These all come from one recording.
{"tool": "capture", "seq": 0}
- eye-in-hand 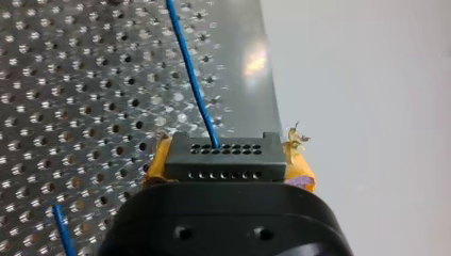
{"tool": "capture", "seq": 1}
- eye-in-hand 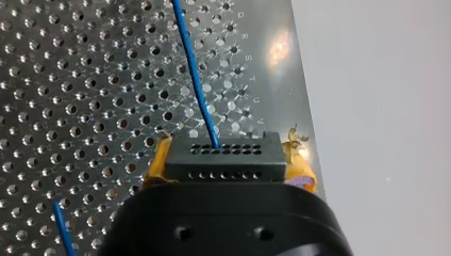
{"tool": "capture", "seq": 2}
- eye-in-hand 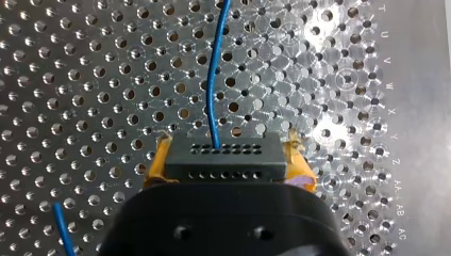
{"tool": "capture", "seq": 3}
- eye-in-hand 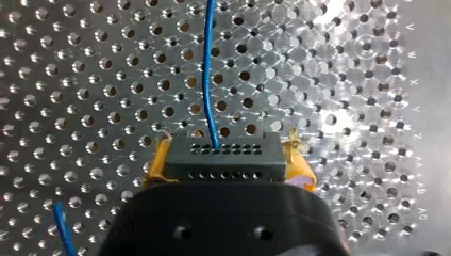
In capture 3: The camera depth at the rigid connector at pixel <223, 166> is 10.8cm.
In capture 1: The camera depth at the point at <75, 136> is 28.0cm.
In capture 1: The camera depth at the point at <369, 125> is 31.0cm.
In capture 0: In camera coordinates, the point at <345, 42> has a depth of 32.6cm.
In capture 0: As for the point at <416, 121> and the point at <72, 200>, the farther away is the point at <416, 121>.
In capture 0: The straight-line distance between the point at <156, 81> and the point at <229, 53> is 7.4cm.
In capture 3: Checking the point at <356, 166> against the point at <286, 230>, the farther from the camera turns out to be the point at <356, 166>.
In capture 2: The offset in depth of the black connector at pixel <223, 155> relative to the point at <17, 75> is -13.8cm.
